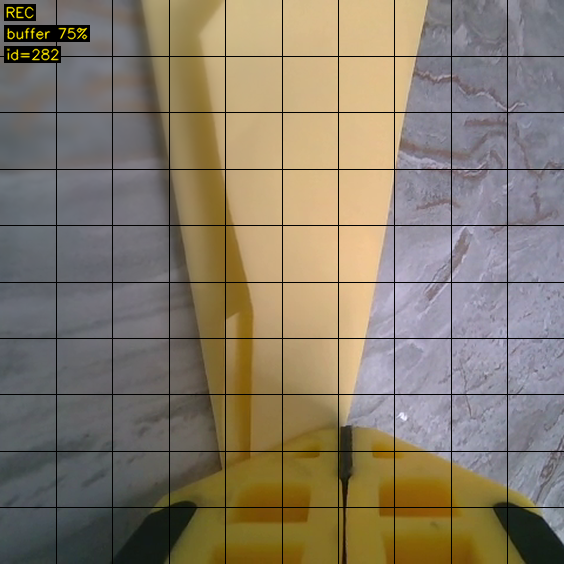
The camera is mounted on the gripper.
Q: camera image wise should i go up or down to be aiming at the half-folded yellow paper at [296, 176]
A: Up
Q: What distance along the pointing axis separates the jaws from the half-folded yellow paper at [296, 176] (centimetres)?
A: 1 cm
